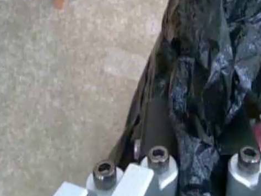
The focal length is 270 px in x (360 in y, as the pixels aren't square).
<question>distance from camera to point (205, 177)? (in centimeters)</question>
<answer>approximately 9 cm</answer>
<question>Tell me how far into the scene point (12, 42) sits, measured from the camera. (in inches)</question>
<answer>approximately 19 in</answer>
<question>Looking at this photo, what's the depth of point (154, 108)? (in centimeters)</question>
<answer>approximately 11 cm</answer>
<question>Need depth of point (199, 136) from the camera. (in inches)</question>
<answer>approximately 4 in</answer>
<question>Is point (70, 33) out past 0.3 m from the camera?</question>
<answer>yes</answer>
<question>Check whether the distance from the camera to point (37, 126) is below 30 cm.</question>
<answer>no</answer>
